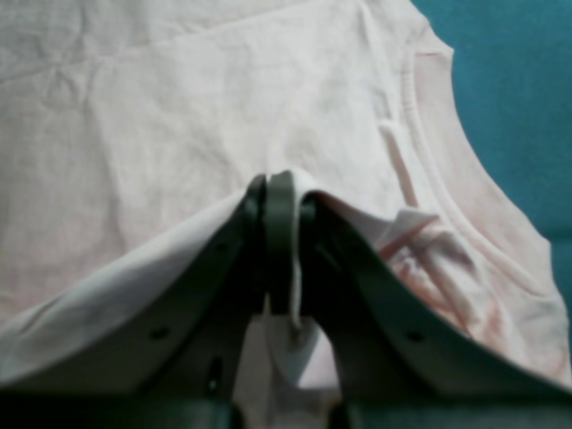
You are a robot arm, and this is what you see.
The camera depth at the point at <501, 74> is 21.6 cm.
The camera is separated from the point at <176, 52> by 23.6 cm.
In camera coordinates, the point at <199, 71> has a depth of 22.8 cm.
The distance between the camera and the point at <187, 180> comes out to 20.2 cm.
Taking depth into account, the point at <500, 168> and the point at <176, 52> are 23.1 cm apart.
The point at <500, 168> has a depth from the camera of 19.7 cm.
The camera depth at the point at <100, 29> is 25.2 cm.
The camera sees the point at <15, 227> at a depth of 20.2 cm.
